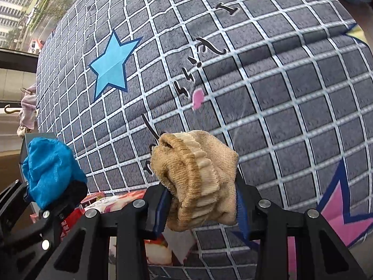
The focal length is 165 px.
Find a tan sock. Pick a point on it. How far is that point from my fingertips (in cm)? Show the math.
Where the fingertips would meet: at (203, 175), depth ≈ 12.9 cm
Tan sock: at (197, 181), depth ≈ 8.0 cm
Ahead = object depth - fingertip depth = 8.0 - 12.9 = -4.9 cm
Right of the fingertips ≈ -0.3 cm
Down from the fingertips ≈ -1.0 cm
Distance = √(ahead² + right² + down²) = √((-4.9)² + (-0.3)² + (-1.0)²) = 5.0 cm
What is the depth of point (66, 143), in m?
0.28
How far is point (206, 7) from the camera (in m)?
0.18
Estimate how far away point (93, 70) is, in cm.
24.5
